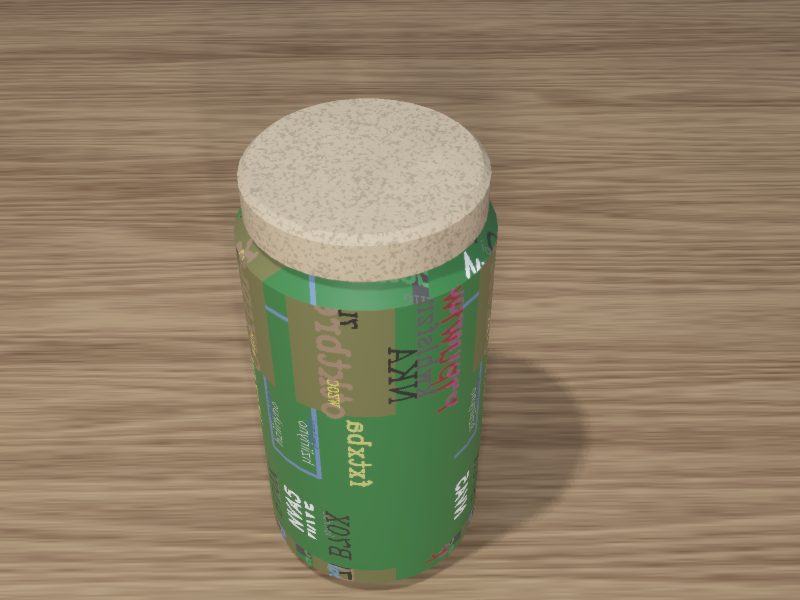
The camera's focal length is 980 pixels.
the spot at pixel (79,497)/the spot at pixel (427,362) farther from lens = The spot at pixel (79,497).
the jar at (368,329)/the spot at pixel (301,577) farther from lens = The spot at pixel (301,577).
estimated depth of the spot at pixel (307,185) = 9.7 inches.
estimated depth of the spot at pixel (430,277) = 9.6 inches.
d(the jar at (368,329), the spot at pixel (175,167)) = 11.7 inches.
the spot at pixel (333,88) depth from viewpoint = 22.5 inches.
